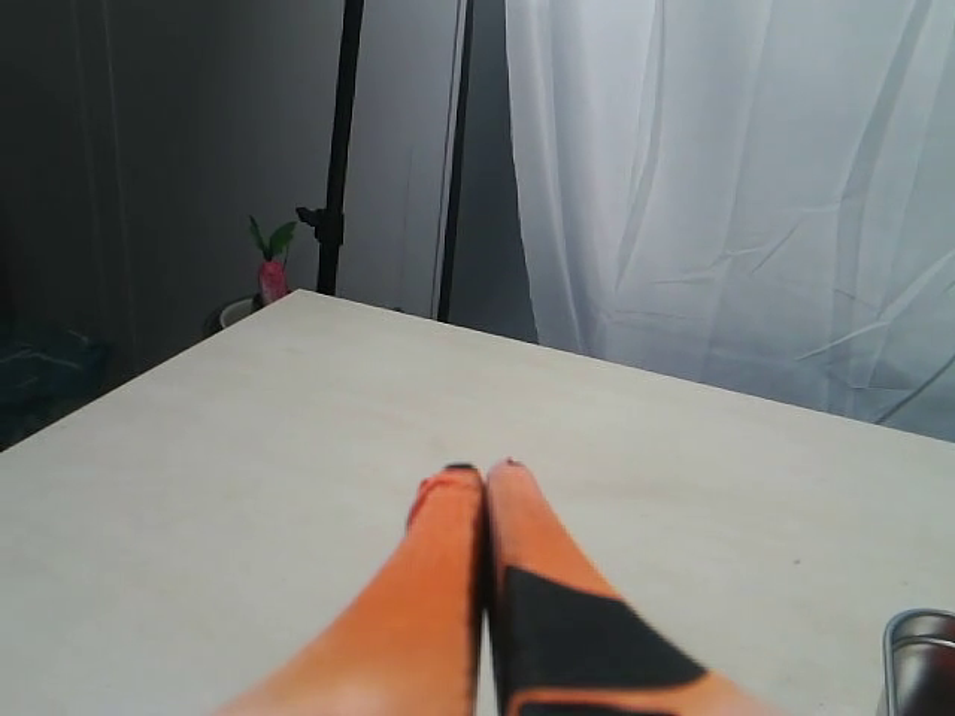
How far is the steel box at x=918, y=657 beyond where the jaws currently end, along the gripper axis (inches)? 6.2 in.
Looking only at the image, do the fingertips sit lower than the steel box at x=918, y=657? No.
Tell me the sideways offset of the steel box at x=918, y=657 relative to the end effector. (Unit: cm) 19.7 cm right.
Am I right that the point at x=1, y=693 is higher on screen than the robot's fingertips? No.
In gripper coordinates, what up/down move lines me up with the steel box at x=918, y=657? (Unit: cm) 18.5 cm down.
